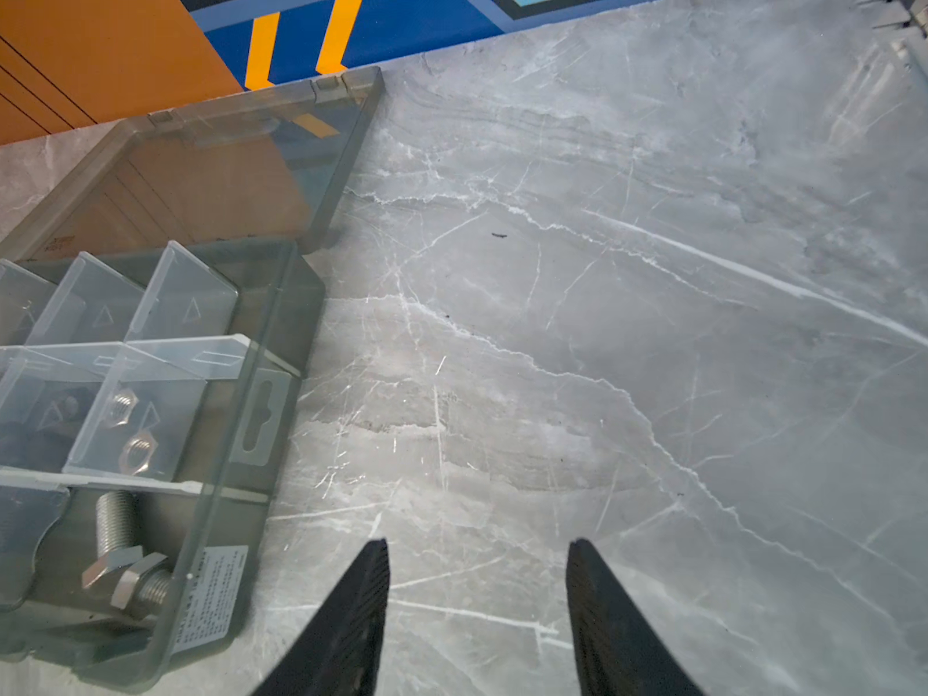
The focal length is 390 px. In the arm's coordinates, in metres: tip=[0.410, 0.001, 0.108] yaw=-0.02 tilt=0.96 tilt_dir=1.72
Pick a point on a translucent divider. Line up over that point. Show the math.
Translucent divider: pixel (113, 479)
Going straight down, the gripper lands at: (519, 555)
Offset right in the picture ≈ -0.169 m
Offset up in the picture ≈ 0.029 m
Picture right, in the arm's axes = (cos(yaw), sin(yaw)) = (cos(-0.02), sin(-0.02)) = (1.000, -0.020)
Picture up, in the arm's axes = (-sin(yaw), cos(yaw)) = (0.020, 1.000)
Move = offset right × picture right + offset up × picture up = -0.169 × (1.000, -0.020) + 0.029 × (0.020, 1.000) = (-0.168, 0.032) m
New position = tip + move = (0.410, 0.001) + (-0.168, 0.032) = (0.242, 0.033) m
Distance to move = √((-0.168)² + 0.032²) = 0.171 m
Lined up before moving (within 0.02 m)? 0.171 ≥ 0.02, so no
